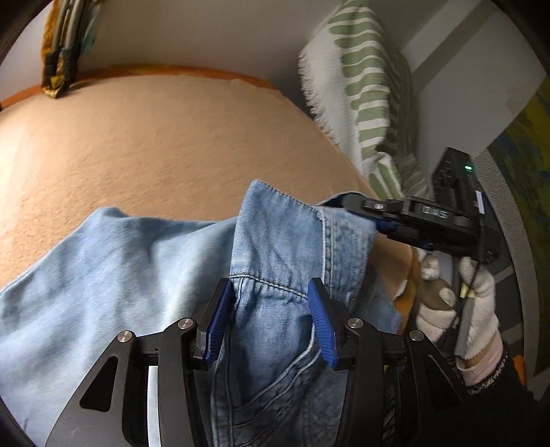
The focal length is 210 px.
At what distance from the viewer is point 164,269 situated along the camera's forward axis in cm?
10.6

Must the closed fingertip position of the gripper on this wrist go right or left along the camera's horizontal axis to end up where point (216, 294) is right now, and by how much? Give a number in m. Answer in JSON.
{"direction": "left", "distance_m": 0.026}

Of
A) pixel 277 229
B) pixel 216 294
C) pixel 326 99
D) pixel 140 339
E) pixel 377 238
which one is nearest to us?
pixel 140 339

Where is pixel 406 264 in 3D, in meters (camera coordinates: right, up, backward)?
(0.208, -0.059, -0.276)

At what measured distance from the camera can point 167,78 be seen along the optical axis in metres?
0.278

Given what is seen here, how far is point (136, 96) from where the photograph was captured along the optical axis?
22.9cm

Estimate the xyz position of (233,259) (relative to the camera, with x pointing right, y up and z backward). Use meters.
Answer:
(-0.022, -0.018, -0.117)

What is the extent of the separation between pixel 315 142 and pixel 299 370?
38.6 centimetres

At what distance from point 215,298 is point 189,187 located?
0.152m

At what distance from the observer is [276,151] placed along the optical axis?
0.310 metres

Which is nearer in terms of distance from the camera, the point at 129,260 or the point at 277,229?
the point at 129,260

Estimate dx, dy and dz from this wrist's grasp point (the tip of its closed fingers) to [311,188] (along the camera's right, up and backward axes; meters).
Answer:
(0.055, 0.088, -0.159)

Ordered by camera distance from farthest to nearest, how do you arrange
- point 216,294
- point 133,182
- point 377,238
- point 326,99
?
point 326,99, point 377,238, point 133,182, point 216,294

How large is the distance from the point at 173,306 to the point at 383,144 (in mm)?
458

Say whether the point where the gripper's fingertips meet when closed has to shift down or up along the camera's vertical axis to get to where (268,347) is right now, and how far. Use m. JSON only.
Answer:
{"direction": "down", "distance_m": 0.029}

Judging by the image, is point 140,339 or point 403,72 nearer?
point 140,339

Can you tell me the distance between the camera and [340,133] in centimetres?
41.9

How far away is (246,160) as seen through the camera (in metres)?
0.270

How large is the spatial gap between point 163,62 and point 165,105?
13.8cm

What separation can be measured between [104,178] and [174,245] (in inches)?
5.47

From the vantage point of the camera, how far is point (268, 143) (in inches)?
12.29

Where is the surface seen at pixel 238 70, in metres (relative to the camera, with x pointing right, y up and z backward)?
(-0.078, 0.354, -0.375)

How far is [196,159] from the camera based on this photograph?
0.768 ft

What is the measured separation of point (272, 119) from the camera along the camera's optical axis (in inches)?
14.02

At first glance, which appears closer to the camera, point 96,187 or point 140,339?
point 140,339

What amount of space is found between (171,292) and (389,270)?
0.265 metres

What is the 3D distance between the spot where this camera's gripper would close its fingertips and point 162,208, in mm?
125
